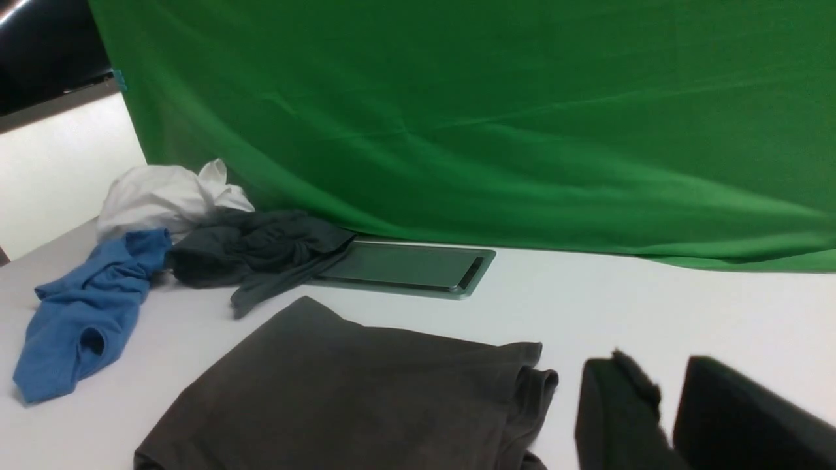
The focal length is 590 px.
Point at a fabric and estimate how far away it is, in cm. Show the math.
Position in the image: (82, 324)
Endpoints: (16, 366), (163, 261)
Span in the image = sqrt((163 - 16)**2 + (366 - 261)**2) = 181 px
True span ~ 22.3 cm
Distance from the camera = focal length * true span / span in the image = 590 * 22.3 / 181 = 72.7 cm
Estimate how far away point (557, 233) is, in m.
0.751
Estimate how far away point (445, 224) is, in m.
0.816
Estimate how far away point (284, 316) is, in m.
0.670
